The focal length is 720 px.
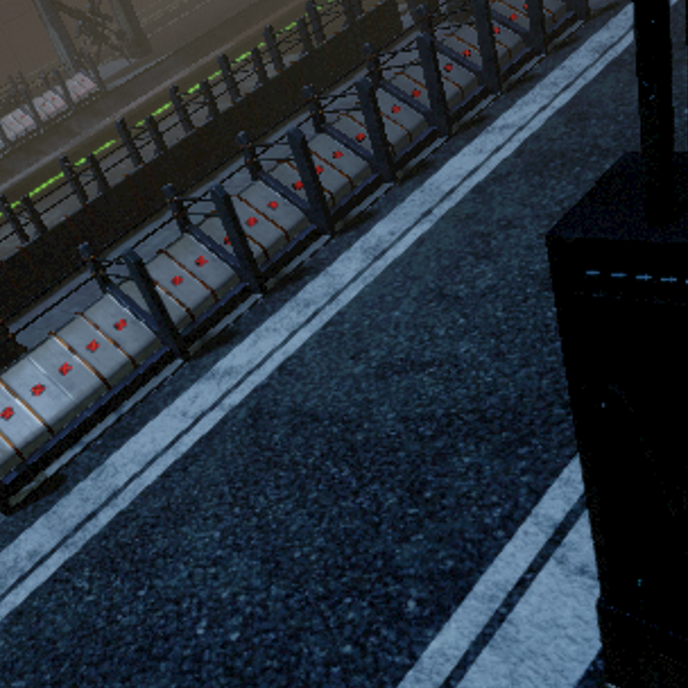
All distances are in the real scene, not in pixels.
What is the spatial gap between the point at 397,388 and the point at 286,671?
2.55 m

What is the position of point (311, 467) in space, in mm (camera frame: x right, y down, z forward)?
(-273, 946, 5437)

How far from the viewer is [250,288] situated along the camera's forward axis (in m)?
7.93

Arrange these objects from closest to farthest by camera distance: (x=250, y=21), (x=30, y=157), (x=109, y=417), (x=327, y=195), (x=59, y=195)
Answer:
(x=109, y=417) < (x=327, y=195) < (x=59, y=195) < (x=30, y=157) < (x=250, y=21)

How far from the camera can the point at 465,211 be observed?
8.11 m

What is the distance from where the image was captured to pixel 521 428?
519 centimetres

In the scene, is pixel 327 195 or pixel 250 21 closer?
pixel 327 195

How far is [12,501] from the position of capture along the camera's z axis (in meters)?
6.07

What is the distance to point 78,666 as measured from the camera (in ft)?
14.5

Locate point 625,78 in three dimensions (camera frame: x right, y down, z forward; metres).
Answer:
(3.22, -3.09, 9.67)

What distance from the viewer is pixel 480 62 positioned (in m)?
10.8

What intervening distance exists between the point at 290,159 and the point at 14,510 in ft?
15.6

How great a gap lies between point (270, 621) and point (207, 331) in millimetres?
3842

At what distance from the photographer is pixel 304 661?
160 inches

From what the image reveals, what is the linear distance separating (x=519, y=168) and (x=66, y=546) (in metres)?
6.19

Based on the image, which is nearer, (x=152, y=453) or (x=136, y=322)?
(x=152, y=453)

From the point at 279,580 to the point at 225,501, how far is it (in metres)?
0.97

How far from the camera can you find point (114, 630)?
459 cm

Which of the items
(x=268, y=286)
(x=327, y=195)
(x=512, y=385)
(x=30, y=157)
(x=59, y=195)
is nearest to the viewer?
(x=512, y=385)

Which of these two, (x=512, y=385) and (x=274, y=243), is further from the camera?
(x=274, y=243)

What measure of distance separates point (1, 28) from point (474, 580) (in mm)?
37050

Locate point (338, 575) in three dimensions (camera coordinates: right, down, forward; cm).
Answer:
(-5, 148, 452)

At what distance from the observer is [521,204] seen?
7852 mm
